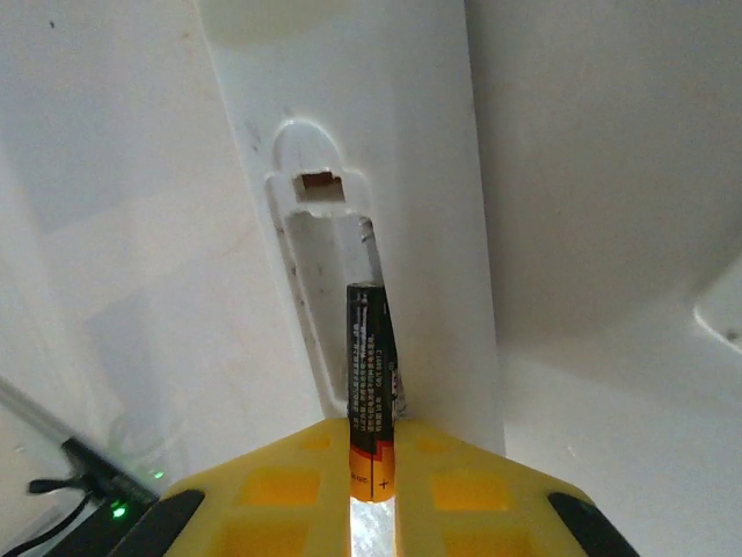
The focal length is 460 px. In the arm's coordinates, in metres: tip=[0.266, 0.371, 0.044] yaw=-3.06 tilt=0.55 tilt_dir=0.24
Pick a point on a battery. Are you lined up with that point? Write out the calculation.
Battery: pixel (372, 351)
Going straight down, the gripper lands at: (375, 441)
Error right in the picture ≈ -0.003 m
Error up in the picture ≈ 0.020 m
Picture right, in the arm's axes = (cos(yaw), sin(yaw)) = (cos(-3.06), sin(-3.06)) = (-0.997, -0.082)
Picture up, in the arm's axes = (-sin(yaw), cos(yaw)) = (0.082, -0.997)
Move = error right × picture right + error up × picture up = -0.003 × (-0.997, -0.082) + 0.020 × (0.082, -0.997) = (0.005, -0.020) m
Goal = tip + move = (0.266, 0.371) + (0.005, -0.020) = (0.271, 0.351) m
Length of the move = √(0.005² + (-0.020)²) = 0.021 m
Lined up (within 0.02 m)? 0.021 ≥ 0.02, so no
